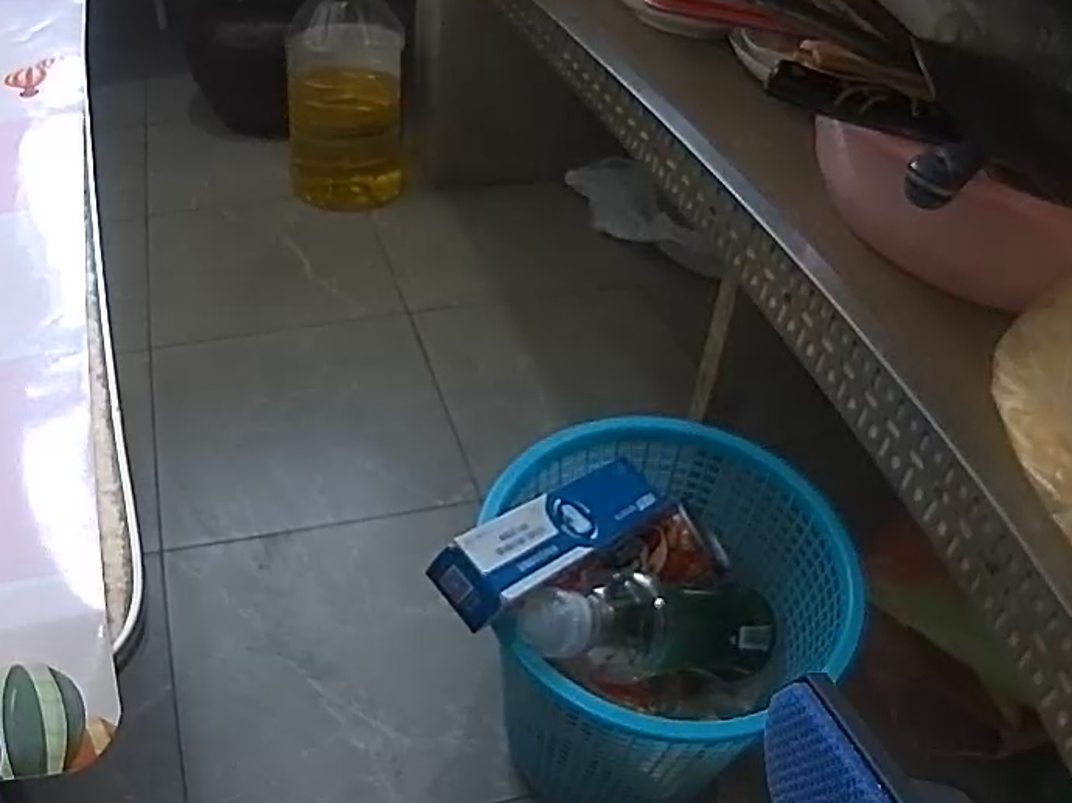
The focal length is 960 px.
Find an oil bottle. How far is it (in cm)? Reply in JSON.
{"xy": [347, 38], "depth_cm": 107.9}
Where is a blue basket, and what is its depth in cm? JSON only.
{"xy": [606, 760], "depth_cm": 53.4}
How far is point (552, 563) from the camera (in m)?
0.54
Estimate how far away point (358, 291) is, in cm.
106.9
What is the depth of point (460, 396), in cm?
94.6
